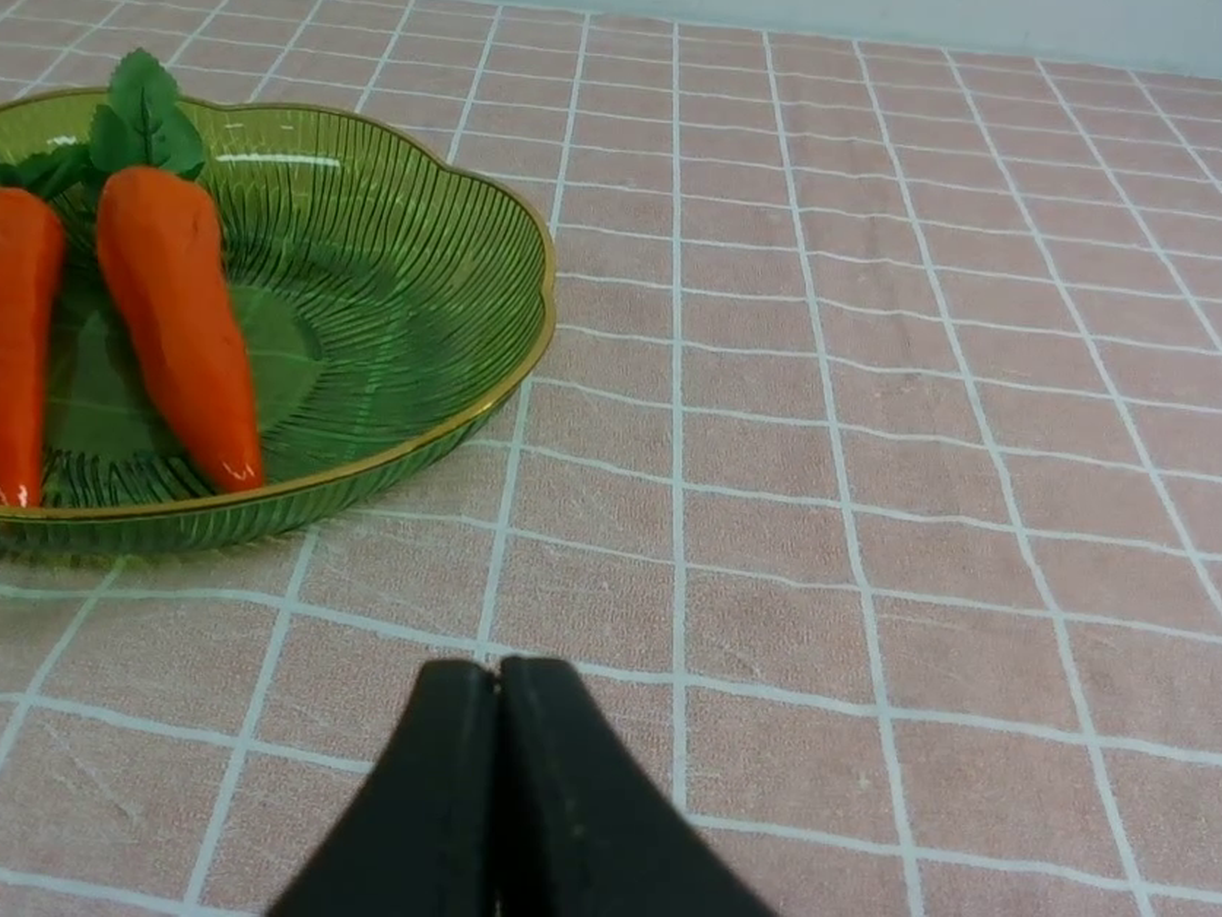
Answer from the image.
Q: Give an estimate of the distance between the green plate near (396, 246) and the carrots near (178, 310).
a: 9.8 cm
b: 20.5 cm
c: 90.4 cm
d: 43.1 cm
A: a
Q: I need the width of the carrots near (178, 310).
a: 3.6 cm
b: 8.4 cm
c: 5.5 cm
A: a
